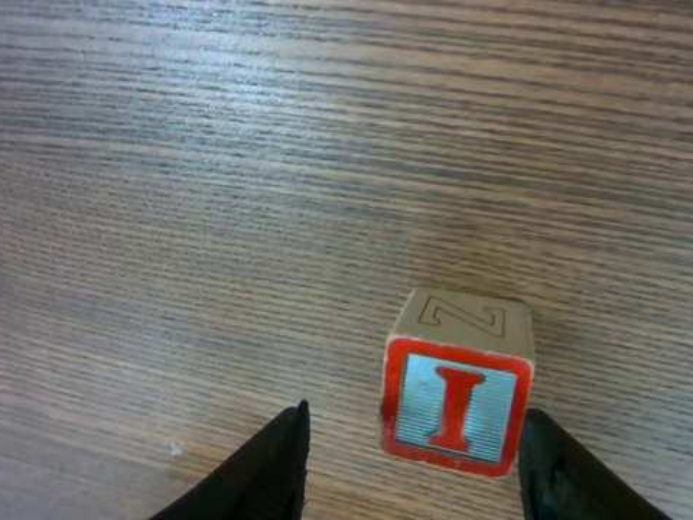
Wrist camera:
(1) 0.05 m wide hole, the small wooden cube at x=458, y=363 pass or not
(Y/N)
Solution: Y
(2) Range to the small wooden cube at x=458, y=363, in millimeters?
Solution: 94 mm.
